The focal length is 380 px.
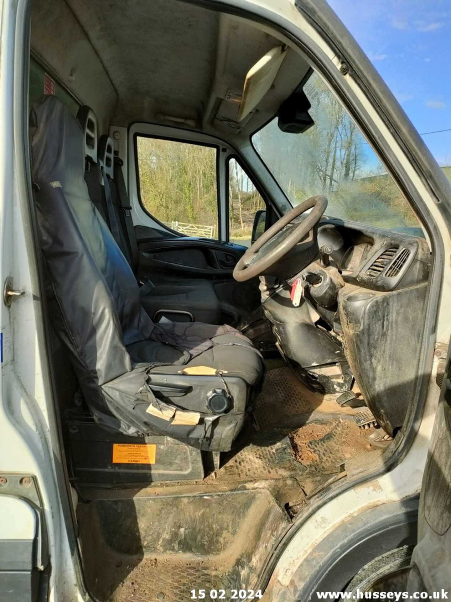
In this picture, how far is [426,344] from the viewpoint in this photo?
102 centimetres

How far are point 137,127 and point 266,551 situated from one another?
2869mm

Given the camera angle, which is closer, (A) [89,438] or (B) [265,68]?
(A) [89,438]

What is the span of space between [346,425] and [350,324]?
57cm

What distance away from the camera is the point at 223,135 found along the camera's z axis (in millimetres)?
2945

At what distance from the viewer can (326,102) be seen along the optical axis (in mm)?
1488

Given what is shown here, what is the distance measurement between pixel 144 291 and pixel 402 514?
1922mm

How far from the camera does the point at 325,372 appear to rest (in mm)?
1581

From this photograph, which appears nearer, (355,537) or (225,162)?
(355,537)

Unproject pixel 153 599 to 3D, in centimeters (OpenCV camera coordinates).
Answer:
(-21, 85, 110)

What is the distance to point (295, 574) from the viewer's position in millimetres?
1022

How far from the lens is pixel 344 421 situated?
5.06 feet

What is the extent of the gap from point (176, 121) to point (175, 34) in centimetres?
115

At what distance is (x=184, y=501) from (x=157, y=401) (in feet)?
1.13

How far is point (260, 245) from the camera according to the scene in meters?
1.61

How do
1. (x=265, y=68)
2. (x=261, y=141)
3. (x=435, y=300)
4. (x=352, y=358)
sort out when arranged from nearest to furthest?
1. (x=435, y=300)
2. (x=352, y=358)
3. (x=265, y=68)
4. (x=261, y=141)

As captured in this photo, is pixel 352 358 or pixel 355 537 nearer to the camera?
pixel 355 537

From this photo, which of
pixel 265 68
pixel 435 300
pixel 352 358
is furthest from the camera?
pixel 265 68

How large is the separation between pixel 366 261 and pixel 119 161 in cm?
228

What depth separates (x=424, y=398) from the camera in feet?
3.36

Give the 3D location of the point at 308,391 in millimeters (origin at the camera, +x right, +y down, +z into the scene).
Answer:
(393, 429, 1824)

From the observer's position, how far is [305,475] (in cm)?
125

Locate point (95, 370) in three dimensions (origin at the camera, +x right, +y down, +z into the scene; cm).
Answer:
(-38, 21, 113)
